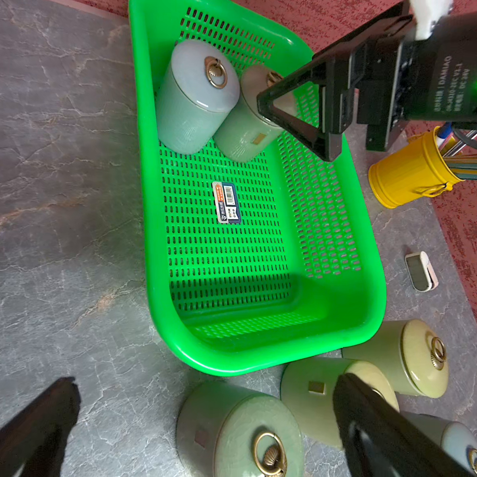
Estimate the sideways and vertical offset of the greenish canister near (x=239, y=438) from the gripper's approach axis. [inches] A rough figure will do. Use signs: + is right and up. (1, -5)
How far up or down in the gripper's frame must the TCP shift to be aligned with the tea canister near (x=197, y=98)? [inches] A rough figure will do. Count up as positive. 3
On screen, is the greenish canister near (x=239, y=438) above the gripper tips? No
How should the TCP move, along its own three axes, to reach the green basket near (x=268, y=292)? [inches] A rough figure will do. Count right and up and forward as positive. (3, -5, 8)
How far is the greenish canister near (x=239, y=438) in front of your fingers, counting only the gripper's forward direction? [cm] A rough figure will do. 5
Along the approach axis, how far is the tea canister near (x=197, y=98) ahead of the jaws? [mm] 231
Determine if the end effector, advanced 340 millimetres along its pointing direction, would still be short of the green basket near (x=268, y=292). No
